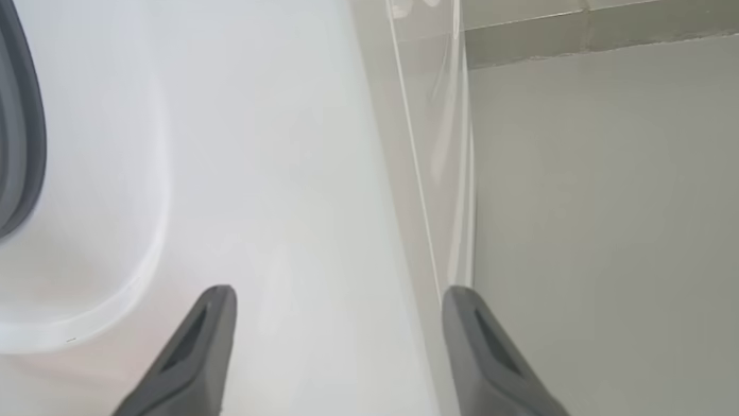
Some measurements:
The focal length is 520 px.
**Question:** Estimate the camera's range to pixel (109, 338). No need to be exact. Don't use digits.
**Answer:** twenty-eight centimetres

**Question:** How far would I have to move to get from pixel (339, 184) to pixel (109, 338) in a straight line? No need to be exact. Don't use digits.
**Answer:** nineteen centimetres

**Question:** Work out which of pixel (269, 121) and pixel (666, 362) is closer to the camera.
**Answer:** pixel (269, 121)

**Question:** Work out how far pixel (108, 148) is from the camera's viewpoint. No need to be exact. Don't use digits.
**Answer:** twenty-one centimetres

